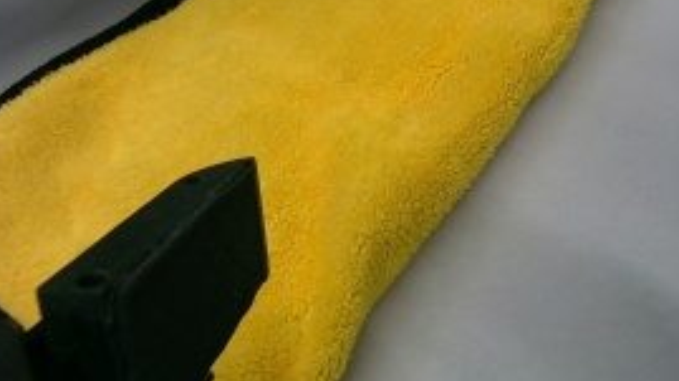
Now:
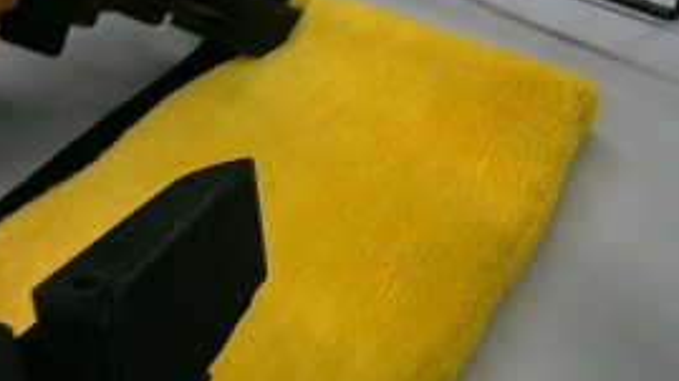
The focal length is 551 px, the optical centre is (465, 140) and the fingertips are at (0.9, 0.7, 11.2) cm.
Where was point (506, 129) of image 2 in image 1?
out of view
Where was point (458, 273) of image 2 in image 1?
[496, 66]
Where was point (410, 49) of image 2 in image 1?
out of view
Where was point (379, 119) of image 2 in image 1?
out of view
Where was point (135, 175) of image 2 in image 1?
[210, 17]
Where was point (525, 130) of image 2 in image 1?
out of view
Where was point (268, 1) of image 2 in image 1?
out of view
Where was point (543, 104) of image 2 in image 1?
out of view
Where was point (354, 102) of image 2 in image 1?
out of view
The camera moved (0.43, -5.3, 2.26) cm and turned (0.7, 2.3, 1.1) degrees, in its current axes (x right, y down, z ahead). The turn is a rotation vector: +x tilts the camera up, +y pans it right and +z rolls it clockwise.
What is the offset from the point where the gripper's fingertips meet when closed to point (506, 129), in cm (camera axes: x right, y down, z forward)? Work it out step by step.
Same point in image 1: out of view, so can't triangulate
Depth by eye ≈ 16.0 cm
Right of the camera = (x - centre x) · depth / focal length = (506 - 465) · 16.0 / 551 = 1.2 cm
Down from the camera = (y - centre y) · depth / focal length = (129 - 140) · 16.0 / 551 = -0.3 cm
From the fingertips = (right, down, depth) - fingertips = (1.2, -0.3, 16.0) - (0.9, 0.7, 11.2) = (0.3, -1.0, 4.8) cm
Is that point where the fingertips would close? no
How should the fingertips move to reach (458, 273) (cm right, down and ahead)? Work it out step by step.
Same point in image 1: (496, 66)
Lens distortion: small
With the camera's turn undone = (496, 66) rotated by (-0.7, -2.3, -1.1) degrees = (472, 73)
Disparity in y = 73 - 273 = -200 px
Pixels from centre = 73 - 140 = -67 px
Depth = (focal length · move down - pixels from centre · move ahead) / disparity = (551 · (-5.3) - (-67) · 2.26) / (-200) = (-2920.3 - (-151.42)) / (-200) = -2768.88 / (-200) = 13.8 cm
Right of the camera = (x - centre x) · depth / focal length = (458 - 465) · 13.8 / 551 = -0.2 cm
Down from the camera = (y - centre y) · depth / focal length = (273 - 140) · 13.8 / 551 = 3.3 cm
From the fingertips = (right, down, depth) - fingertips = (-0.2, 3.3, 13.8) - (0.9, 0.7, 11.2) = (-1.1, 2.6, 2.6) cm
Is that point where the fingertips would close? no
